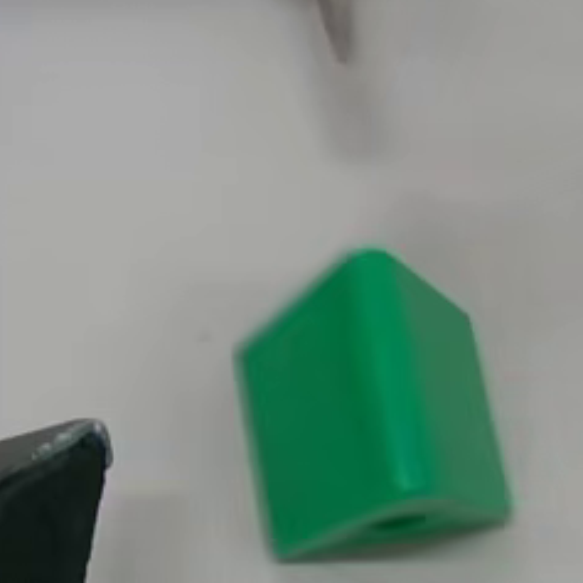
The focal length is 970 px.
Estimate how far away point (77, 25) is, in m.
0.151
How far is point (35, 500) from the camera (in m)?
0.080
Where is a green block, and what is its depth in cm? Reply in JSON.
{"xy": [365, 404], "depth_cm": 10.5}
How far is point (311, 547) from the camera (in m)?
0.112
